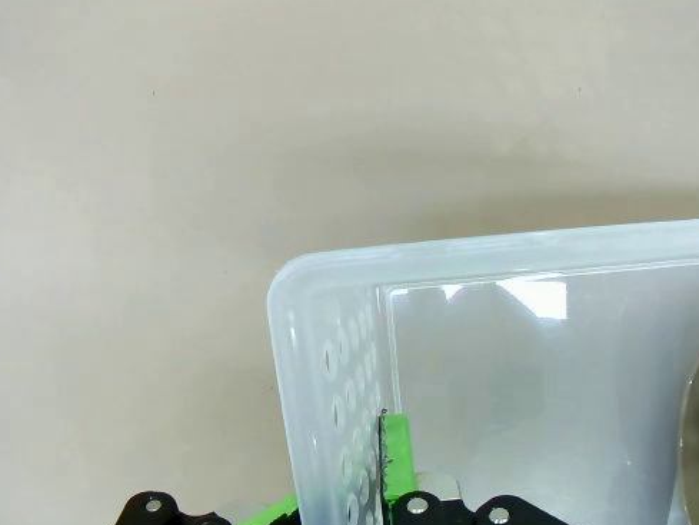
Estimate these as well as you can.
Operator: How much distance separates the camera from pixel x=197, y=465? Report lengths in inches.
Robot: 8.8 in
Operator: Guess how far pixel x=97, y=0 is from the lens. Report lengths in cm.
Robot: 22.4 cm
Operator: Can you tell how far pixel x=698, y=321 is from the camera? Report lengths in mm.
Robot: 182 mm
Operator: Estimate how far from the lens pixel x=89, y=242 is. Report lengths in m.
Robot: 0.227 m
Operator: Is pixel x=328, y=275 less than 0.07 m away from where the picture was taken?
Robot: no
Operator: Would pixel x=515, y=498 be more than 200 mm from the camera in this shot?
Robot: no
